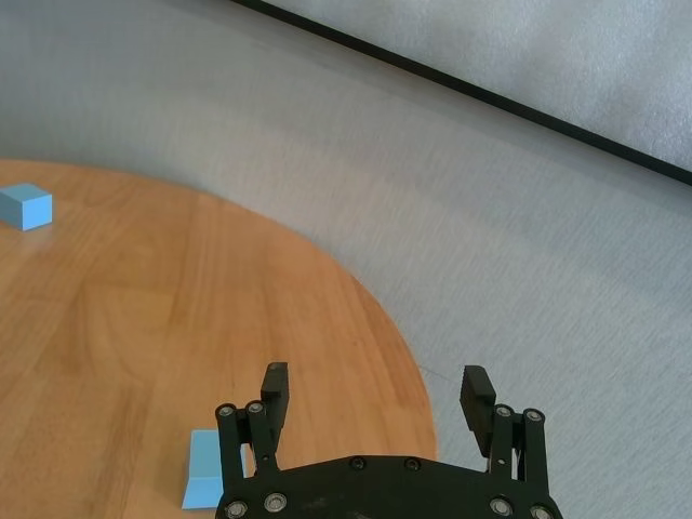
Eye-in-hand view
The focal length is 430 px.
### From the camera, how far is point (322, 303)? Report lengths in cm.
Somewhere near 45.5 cm.

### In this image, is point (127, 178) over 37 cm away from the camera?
yes

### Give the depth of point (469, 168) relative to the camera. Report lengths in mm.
493 mm.

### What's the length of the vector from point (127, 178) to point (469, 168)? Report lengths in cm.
Close to 42.9 cm.

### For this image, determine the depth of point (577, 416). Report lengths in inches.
The depth is 22.5 in.

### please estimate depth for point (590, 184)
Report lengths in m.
Around 0.465 m.

